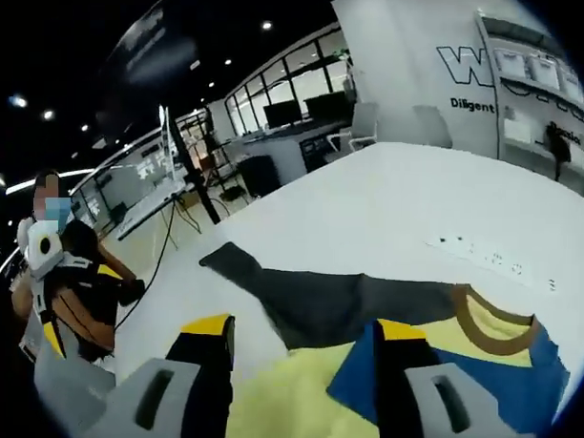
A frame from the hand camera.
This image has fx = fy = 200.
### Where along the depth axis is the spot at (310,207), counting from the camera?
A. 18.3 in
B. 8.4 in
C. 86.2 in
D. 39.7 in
A

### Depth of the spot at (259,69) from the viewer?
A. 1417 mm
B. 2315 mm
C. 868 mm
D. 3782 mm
D

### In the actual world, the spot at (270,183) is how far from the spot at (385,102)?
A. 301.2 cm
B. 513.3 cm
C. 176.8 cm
C

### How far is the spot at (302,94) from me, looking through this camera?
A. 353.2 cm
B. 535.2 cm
A

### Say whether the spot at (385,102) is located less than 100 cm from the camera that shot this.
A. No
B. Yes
A

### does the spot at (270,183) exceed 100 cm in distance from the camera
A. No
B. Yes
B

